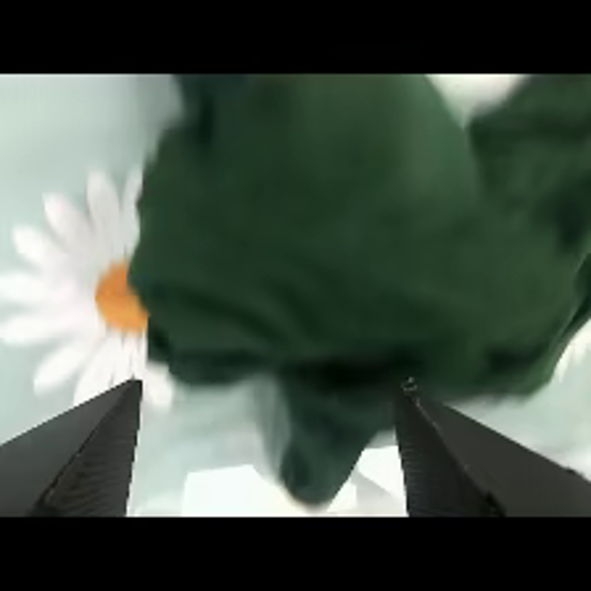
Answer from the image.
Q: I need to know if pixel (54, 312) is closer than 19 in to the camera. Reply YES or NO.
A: YES
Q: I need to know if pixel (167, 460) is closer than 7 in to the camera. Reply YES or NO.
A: NO
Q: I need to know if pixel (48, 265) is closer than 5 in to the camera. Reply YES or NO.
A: NO
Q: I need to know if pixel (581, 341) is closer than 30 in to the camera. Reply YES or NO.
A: YES
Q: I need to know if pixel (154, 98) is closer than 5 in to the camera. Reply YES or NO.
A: NO
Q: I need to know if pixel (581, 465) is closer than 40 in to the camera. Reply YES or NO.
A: YES
